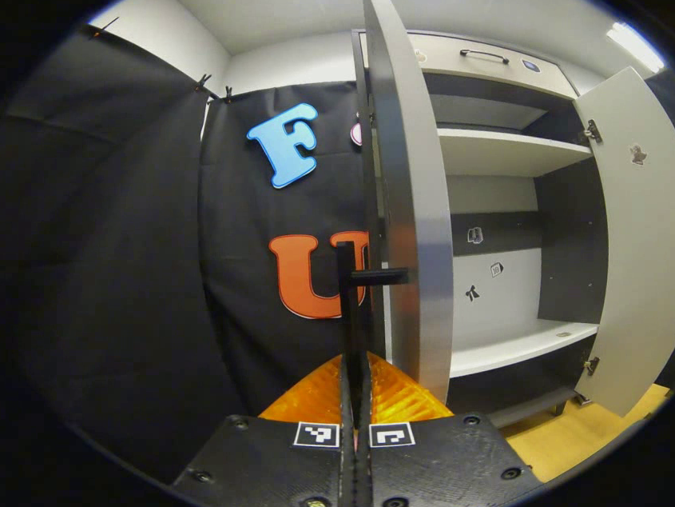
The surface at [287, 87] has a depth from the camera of 74.5 cm.
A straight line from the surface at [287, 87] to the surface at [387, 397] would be 102.2 cm long.
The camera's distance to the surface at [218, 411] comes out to 62.9 cm.
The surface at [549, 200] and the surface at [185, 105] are 112.7 cm apart.
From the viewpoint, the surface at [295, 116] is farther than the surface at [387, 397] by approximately 65.3 cm.
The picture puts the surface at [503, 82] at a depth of 29.9 cm.
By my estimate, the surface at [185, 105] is 58.4 cm from the camera.
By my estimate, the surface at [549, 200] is 48.3 cm from the camera.
